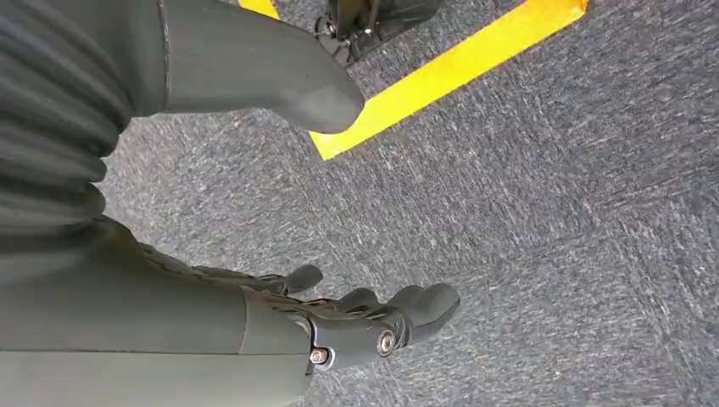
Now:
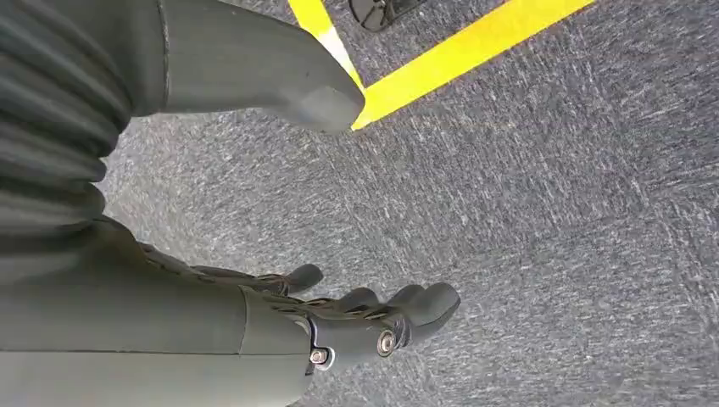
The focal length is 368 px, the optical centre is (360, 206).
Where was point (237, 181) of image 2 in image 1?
[212, 212]
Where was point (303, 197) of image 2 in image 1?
[278, 225]
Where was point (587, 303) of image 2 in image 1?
[552, 321]
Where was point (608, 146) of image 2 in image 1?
[560, 171]
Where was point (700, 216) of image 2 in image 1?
[646, 234]
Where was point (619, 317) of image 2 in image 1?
[582, 332]
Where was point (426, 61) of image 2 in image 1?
[391, 95]
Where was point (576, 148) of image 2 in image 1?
[531, 174]
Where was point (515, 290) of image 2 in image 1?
[485, 310]
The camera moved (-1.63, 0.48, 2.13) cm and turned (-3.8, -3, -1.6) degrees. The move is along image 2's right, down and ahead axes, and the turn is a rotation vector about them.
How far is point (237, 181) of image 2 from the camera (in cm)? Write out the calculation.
Same point in image 1: (212, 212)
Lens distortion: small
Without the rotation = (212, 212) rotated by (3.8, 3, 1.6) degrees = (234, 184)
Parallax in x = 234 - 237 = -3 px, too small to triangulate
Depth by eye: about 89.6 cm
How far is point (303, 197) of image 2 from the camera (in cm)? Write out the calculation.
Same point in image 1: (278, 225)
Lens distortion: small
Without the rotation = (278, 225) rotated by (3.8, 3, 1.6) degrees = (298, 199)
Parallax in x = 298 - 303 = -5 px, too small to triangulate
Depth by eye: about 82.5 cm
